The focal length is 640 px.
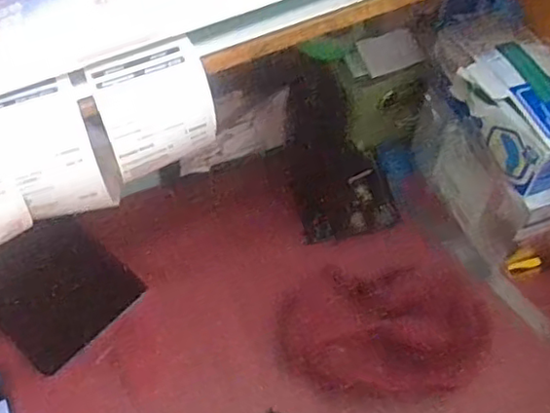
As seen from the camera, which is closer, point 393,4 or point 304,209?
point 393,4

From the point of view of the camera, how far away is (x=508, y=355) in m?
0.787

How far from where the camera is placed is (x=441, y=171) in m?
0.868

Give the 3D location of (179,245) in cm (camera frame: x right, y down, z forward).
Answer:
(-12.8, 5.2, 84.3)

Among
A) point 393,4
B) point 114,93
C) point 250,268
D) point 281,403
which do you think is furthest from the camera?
point 250,268

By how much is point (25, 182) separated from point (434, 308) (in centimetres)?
53.5

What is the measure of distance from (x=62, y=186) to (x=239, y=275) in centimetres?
40.4

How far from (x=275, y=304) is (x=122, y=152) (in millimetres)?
393

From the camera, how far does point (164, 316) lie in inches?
32.16

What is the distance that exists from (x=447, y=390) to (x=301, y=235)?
0.256 m

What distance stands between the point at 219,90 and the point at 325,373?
407 millimetres

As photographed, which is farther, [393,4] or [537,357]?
[537,357]

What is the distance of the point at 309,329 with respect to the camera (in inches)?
30.53

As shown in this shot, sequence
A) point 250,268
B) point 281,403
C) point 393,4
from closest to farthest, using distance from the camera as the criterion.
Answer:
point 393,4
point 281,403
point 250,268

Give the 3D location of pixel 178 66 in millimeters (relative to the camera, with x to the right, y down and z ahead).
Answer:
(-68, -98, 445)

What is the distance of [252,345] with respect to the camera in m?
0.785

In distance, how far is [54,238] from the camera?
0.826 meters

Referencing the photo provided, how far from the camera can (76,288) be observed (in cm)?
81.8

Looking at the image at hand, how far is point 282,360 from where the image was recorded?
0.766 meters

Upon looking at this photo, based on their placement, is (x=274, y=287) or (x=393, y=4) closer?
(x=393, y=4)

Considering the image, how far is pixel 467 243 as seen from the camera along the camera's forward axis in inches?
34.53

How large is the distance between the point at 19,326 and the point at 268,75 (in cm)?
45.7

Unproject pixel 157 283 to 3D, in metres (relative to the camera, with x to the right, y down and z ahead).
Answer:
(-0.155, 0.101, 0.828)
